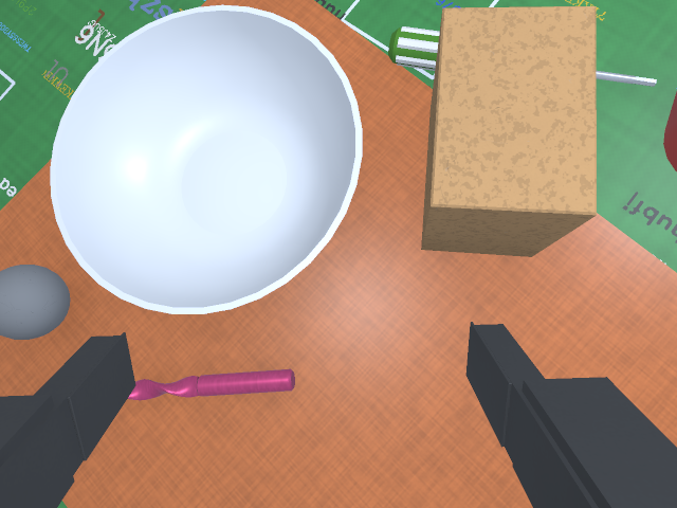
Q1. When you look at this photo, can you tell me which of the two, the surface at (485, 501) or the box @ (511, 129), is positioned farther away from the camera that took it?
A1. The surface at (485, 501).

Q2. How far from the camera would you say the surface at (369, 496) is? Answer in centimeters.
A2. 22.1 cm.

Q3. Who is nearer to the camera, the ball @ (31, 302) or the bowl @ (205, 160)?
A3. The ball.

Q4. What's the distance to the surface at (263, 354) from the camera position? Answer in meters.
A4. 0.240 m.

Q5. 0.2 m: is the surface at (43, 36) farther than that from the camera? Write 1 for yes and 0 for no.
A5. 1

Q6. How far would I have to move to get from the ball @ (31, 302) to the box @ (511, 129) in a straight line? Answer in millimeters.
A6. 234 mm.

